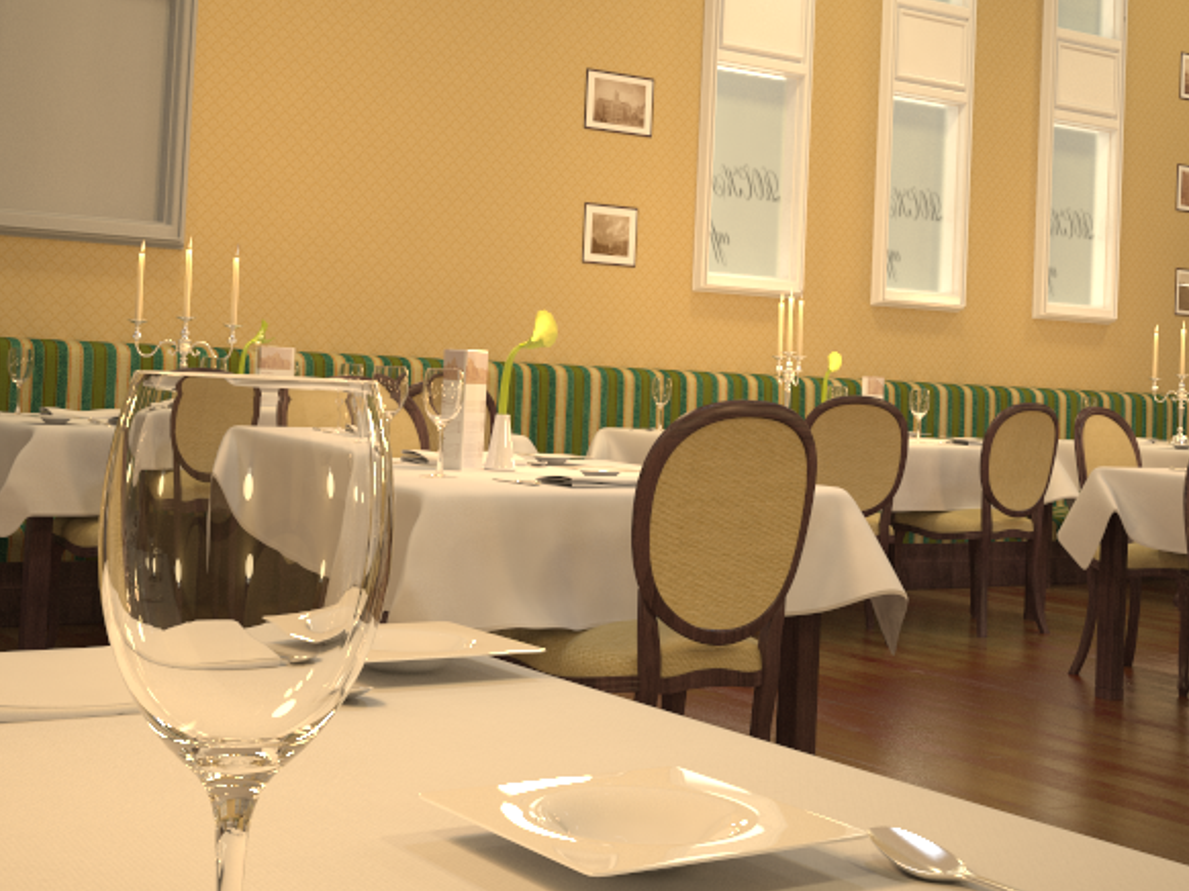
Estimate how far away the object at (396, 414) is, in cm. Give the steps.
Opposite edges: (390, 365), (405, 450)
Real span ≈ 20.5 cm
Apparent span = √((405 - 390)² + (450 - 365)²) = 86 px
Focal length ≈ 1810 px
Depth = focal length · real span / apparent span = 1810 · 20.5 / 86 = 431.5 cm
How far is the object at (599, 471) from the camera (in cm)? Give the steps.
Opposite edges: (549, 468), (639, 468)
Real span ≈ 20.1 cm
Apparent span = 639 - 549 = 90 px
Depth = focal length · real span / apparent span = 1810 · 20.1 / 90 = 404.2 cm
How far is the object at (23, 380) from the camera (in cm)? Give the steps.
Opposite edges: (23, 342), (17, 412)
Real span ≈ 24.0 cm
Apparent span = √((23 - 17)² + (412 - 342)²) = 70 px
Depth = focal length · real span / apparent span = 1810 · 24.0 / 70 = 620.6 cm
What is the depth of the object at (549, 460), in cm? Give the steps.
Opposite edges: (515, 461), (591, 460)
Real span ≈ 19.2 cm
Apparent span = √((591 - 515)² + (461 - 460)²) = 76 px
Depth = focal length · real span / apparent span = 1810 · 19.2 / 76 = 457.3 cm
